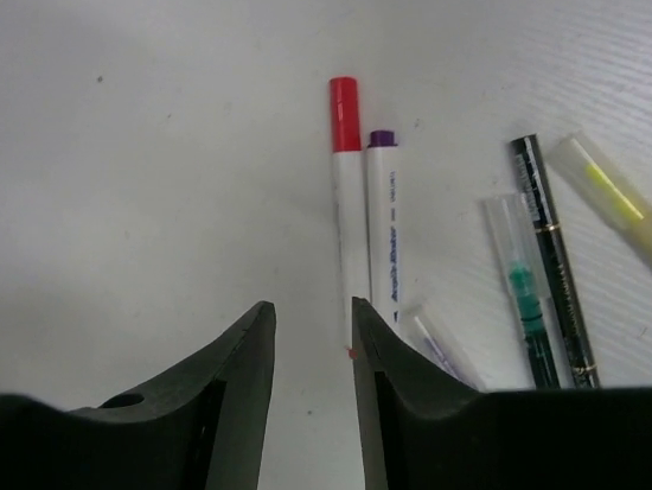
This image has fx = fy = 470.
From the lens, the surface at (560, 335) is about 185 millimeters away.
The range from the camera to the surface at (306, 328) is 225 millimeters.
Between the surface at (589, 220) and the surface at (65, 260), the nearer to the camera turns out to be the surface at (589, 220).
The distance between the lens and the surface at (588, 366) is 179 millimeters.
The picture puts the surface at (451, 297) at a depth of 199 millimeters.
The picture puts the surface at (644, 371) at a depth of 180 millimeters.
